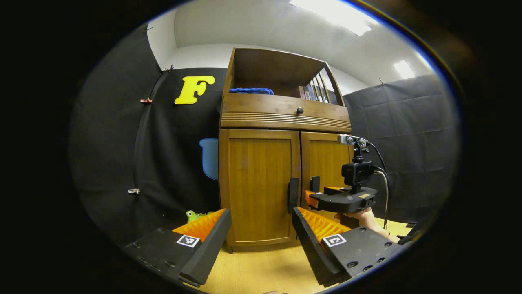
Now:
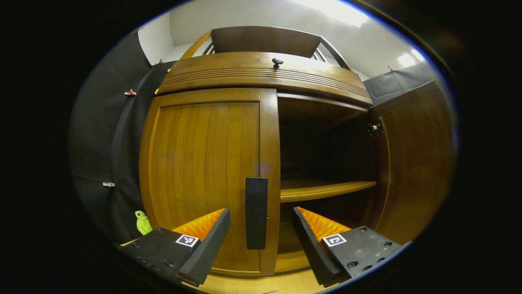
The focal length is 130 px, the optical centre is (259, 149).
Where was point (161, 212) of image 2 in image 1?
[236, 203]
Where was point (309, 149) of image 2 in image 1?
hidden
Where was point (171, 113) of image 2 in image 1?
[239, 144]
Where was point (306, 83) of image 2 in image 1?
[315, 126]
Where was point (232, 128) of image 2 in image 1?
[279, 154]
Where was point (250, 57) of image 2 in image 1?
[282, 104]
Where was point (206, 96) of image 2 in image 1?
[262, 135]
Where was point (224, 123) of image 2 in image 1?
[275, 152]
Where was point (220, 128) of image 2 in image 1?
[273, 154]
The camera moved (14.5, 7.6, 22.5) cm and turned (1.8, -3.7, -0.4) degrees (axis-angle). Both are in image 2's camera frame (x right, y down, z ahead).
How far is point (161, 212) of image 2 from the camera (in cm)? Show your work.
Same point in image 1: (236, 203)
Lens distortion: too large to triangulate
Depth ≈ 17.9 cm
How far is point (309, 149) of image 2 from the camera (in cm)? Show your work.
Same point in image 1: hidden, so can't triangulate
Depth ≈ 55.5 cm
